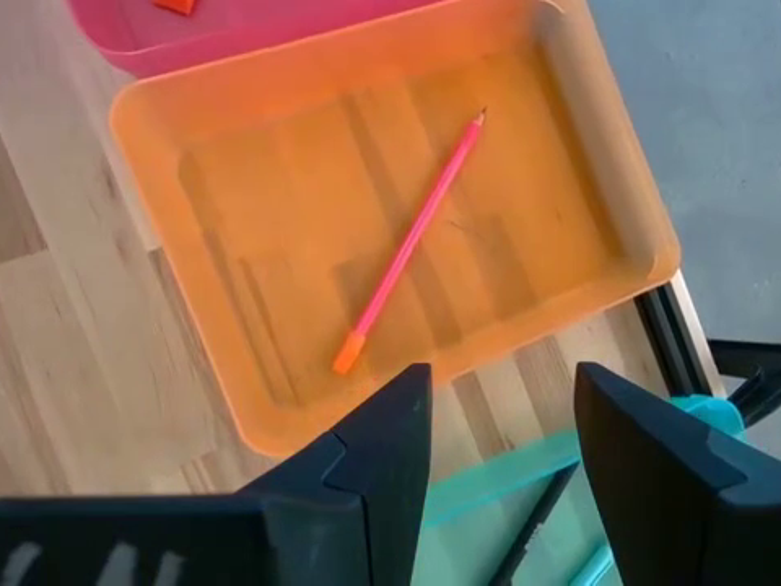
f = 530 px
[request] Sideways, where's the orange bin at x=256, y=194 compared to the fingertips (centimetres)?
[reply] 13.3 centimetres to the left.
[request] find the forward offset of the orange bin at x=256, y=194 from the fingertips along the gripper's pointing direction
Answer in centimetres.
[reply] 21.9 centimetres.
